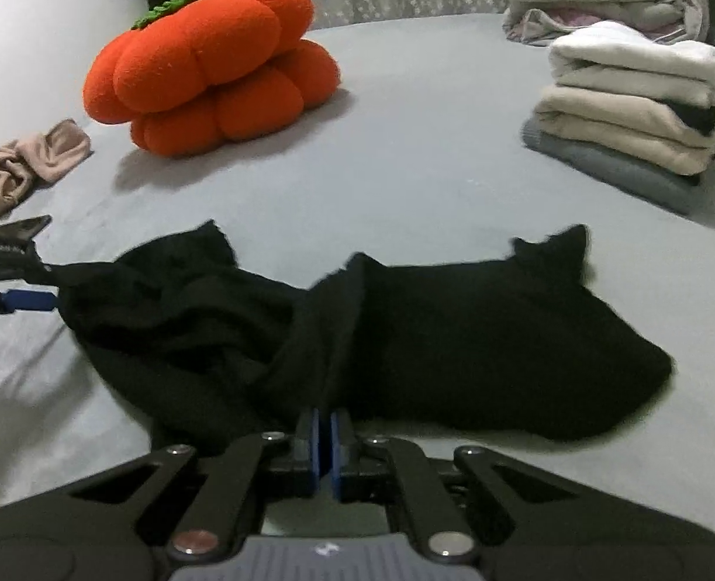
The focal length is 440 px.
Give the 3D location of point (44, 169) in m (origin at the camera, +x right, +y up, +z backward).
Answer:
(-0.653, 0.268, -0.718)

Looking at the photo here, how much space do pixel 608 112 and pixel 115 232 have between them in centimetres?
54.4

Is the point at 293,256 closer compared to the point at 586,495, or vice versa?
the point at 586,495

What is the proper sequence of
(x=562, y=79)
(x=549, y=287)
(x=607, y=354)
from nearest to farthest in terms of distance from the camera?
(x=607, y=354)
(x=549, y=287)
(x=562, y=79)

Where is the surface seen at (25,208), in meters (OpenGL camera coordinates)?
(-0.645, 0.171, -0.661)

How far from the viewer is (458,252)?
1.041 ft

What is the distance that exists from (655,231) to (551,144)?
146mm

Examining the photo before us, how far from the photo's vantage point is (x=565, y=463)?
183 millimetres

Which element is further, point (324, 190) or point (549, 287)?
point (324, 190)

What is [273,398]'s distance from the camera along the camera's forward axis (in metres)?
0.196

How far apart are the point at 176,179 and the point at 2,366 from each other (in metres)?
0.333

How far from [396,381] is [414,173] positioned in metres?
0.274

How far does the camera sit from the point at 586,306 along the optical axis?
22.5cm

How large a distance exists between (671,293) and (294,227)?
314mm

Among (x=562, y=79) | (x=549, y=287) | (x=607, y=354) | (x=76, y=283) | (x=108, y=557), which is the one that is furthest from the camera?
(x=562, y=79)

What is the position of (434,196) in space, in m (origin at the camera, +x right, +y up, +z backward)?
(0.070, 0.085, -0.381)

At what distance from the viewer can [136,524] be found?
56 mm

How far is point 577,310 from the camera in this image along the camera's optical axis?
221 millimetres

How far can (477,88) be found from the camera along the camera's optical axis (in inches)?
23.16

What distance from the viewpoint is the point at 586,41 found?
0.310 metres

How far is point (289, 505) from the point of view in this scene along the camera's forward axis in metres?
0.190

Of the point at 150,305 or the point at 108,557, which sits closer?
the point at 108,557

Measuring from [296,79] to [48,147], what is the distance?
2.056 ft
